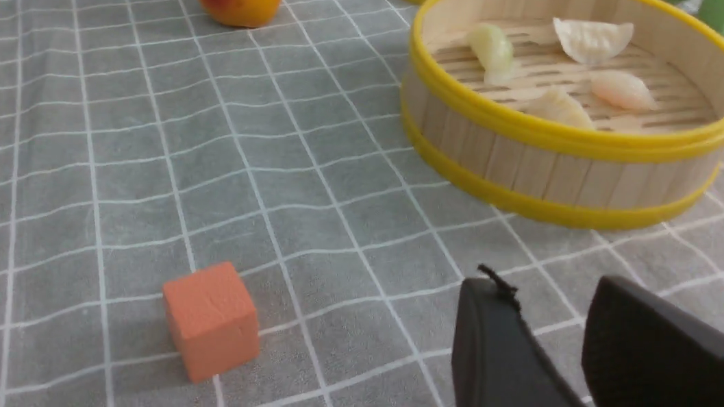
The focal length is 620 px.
Operator: What's the minimum gripper opening that fits around the orange cube at x=210, y=320 in centimeters?
Robot: I'd put it at 3.9 centimetres.
Operator: Camera-to-steamer at x=563, y=167 range in centimeters?
Robot: It's about 35.4 centimetres away.
